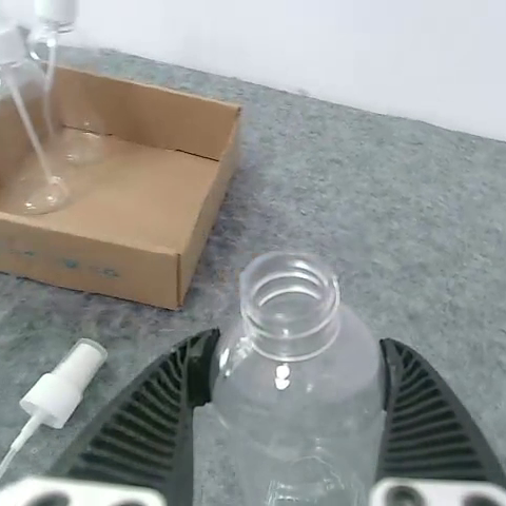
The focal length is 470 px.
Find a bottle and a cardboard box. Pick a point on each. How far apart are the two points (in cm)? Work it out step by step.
Bottle: at (298, 385), depth ≈ 10.7 cm
Cardboard box: at (151, 162), depth ≈ 38.8 cm
Gap across the image ≈ 15.7 cm
Depth gap = 38.8 − 10.7 = 28.1 cm
Straight-line distance = √(gap across the image² + depth gap²) = √(15.7² + 28.1²) = 32.2 cm
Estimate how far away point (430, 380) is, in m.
0.10
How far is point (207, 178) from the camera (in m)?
0.39
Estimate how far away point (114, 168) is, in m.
0.38
